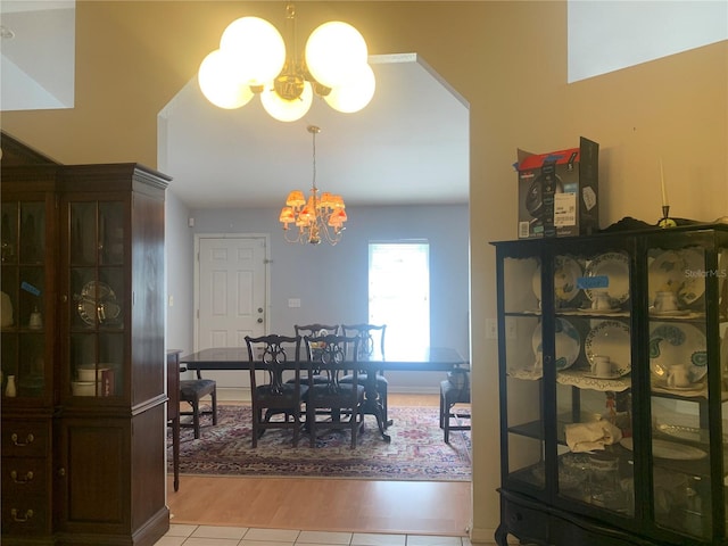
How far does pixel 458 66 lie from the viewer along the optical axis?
2.60 m

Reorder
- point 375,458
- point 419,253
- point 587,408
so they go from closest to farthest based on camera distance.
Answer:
point 587,408, point 375,458, point 419,253

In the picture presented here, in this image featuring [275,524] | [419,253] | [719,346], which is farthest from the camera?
[419,253]

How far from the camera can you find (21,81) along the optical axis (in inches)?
128

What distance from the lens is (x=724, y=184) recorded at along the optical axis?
2006 mm

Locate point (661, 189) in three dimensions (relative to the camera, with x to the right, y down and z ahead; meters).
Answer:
(1.35, -0.38, 2.15)

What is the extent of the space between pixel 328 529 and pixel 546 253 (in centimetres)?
192

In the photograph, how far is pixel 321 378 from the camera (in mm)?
4602

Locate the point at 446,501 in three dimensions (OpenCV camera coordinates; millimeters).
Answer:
(522, 1443, 2982)

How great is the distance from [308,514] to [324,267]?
363 centimetres

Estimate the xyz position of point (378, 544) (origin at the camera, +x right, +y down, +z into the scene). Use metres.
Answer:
(0.08, 1.43, 2.49)

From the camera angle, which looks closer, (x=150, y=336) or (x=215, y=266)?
(x=150, y=336)

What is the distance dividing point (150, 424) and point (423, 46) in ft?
8.38

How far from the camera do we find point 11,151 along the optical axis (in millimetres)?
2459

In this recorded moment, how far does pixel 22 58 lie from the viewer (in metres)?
3.20

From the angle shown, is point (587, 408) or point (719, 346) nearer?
point (719, 346)

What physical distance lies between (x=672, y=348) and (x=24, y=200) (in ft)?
10.3

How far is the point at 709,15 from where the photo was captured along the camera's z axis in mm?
2436

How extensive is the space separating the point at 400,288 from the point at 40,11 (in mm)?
4441

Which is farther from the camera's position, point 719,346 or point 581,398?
point 581,398

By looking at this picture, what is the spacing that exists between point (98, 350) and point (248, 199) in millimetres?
3740

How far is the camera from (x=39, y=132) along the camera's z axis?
275 cm

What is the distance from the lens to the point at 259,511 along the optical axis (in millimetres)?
2867
